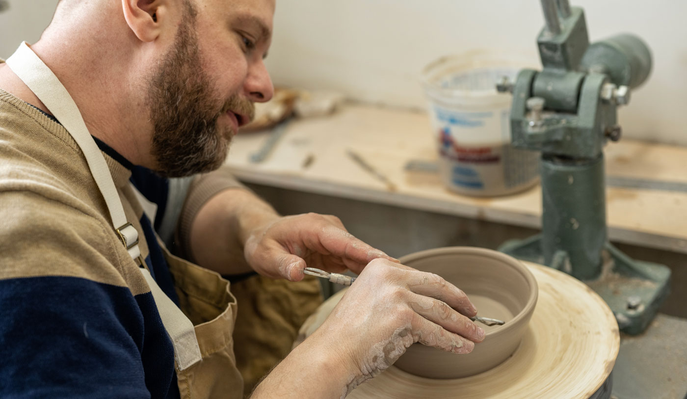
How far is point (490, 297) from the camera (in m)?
1.04
